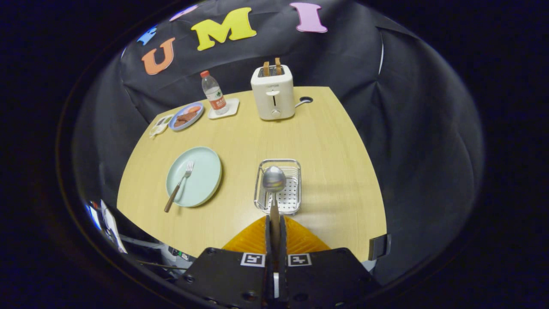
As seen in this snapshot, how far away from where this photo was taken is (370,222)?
0.23 metres

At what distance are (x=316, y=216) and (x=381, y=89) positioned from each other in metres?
0.85

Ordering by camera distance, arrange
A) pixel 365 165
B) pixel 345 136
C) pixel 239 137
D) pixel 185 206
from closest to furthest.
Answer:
pixel 185 206, pixel 365 165, pixel 345 136, pixel 239 137

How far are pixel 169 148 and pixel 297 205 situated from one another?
55.0 centimetres

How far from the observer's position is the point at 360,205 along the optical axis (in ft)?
0.85

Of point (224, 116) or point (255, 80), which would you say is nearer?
point (255, 80)

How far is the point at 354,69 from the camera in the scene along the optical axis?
535 millimetres

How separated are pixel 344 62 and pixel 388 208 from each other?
1027 millimetres

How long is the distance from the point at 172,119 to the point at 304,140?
65.4 cm

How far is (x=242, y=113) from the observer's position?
20.00 inches

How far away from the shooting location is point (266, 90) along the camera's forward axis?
34.3 cm

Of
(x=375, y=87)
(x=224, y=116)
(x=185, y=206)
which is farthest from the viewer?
(x=375, y=87)

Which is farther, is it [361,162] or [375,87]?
[375,87]

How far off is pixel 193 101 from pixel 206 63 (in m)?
0.32

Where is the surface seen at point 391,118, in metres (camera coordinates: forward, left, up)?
(0.545, -0.633, 0.253)

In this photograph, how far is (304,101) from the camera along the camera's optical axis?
506mm

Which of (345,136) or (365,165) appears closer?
(365,165)

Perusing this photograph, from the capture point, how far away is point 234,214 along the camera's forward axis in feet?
0.93

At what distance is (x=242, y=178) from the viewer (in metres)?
0.34

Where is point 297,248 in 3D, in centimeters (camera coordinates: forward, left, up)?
(7.5, -1.3, -7.2)

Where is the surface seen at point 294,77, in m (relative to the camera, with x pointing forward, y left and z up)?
(0.652, -0.092, 0.518)

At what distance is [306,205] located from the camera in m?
0.28

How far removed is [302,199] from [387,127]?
72.8 centimetres
